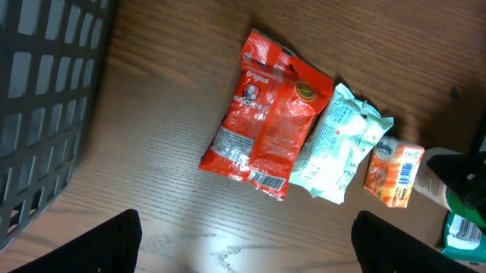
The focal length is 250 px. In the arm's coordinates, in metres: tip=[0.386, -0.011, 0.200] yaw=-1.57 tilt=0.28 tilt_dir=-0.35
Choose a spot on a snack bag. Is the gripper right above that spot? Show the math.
Snack bag: pixel (284, 90)
Spot straight below the gripper: (227, 136)
Gap right in the picture ≈ 0.059 m
Gap up in the picture ≈ 0.050 m
Picture right, in the arm's axes = (cos(yaw), sin(yaw)) = (cos(-1.57), sin(-1.57)) = (0.001, -1.000)
Picture up, in the arm's axes = (-sin(yaw), cos(yaw)) = (1.000, 0.001)
Move = gap right × picture right + gap up × picture up = 0.059 × (0.001, -1.000) + 0.050 × (1.000, 0.001) = (0.050, -0.059) m
New position = tip + move = (0.386, -0.011) + (0.050, -0.059) = (0.436, -0.070) m
Distance to move = √(0.050² + (-0.059)²) = 0.077 m
Lined up (within 0.02 m)? 0.077 ≥ 0.02, so no
